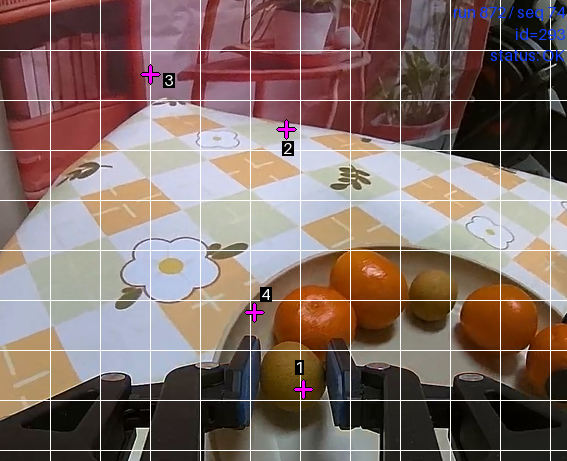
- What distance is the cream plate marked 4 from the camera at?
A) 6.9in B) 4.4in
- A
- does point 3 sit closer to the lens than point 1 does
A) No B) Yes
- A
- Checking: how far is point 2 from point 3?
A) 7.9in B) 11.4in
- B
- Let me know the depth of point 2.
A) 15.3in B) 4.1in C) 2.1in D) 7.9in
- A
